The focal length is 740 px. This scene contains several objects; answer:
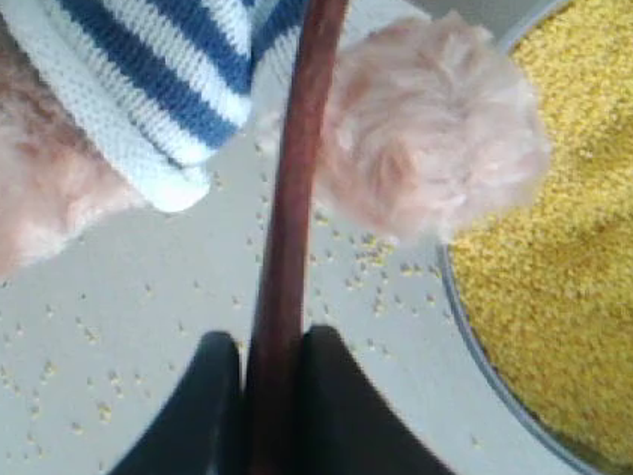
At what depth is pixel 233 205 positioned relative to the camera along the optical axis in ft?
0.85

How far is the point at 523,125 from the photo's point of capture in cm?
13.1

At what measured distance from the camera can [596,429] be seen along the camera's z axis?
19.5 cm

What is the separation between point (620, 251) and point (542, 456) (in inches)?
3.01

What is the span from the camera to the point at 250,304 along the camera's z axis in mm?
257

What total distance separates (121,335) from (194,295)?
0.03 metres

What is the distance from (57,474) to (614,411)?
0.596 ft

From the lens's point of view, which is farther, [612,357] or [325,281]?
[325,281]

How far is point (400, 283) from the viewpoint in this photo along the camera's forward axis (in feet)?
0.82

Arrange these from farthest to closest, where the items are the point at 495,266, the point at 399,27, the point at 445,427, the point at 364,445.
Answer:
the point at 445,427, the point at 495,266, the point at 399,27, the point at 364,445

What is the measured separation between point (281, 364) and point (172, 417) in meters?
0.02

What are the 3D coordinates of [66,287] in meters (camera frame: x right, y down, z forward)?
(-0.091, 0.018, 0.266)

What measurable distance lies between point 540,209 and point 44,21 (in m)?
0.13

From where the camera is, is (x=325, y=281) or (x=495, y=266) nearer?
(x=495, y=266)

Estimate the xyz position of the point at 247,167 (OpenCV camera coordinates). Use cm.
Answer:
(-2.5, -2.5, 26.0)

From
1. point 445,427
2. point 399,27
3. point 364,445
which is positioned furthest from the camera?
point 445,427

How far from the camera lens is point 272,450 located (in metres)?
0.10

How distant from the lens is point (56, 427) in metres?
0.26

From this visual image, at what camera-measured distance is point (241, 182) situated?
0.26m

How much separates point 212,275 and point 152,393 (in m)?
0.05

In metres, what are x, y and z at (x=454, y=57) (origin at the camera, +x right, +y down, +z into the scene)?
(0.024, -0.032, 0.132)

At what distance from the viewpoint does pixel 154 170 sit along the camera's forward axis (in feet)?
0.49

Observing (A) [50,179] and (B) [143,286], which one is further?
(B) [143,286]
